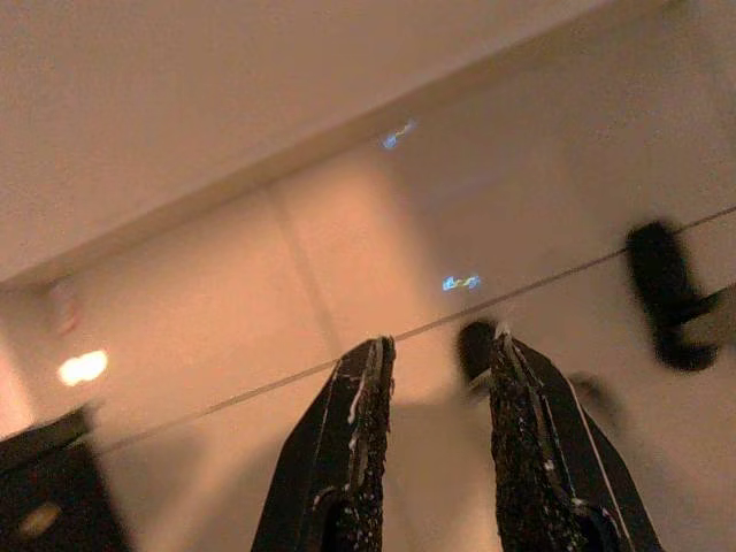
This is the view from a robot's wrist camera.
**Estimate depth: the spot at column 545, row 528. Measure in centimetres. Roughly is fine.**
Approximately 7 cm.

**Which one is more in the foreground, the spot at column 323, row 475 or the spot at column 458, row 353?**
The spot at column 323, row 475.

**Distance of the spot at column 68, row 323 relative to the spot at column 369, row 510? Measure in centimetres. Roughly is fine.**
Approximately 83 cm.

**Estimate, in the real 3D scene, the distance from the spot at column 545, row 528 to the spot at column 206, row 388. Measure in centimetres. Roughly is fine.**
Approximately 70 cm.

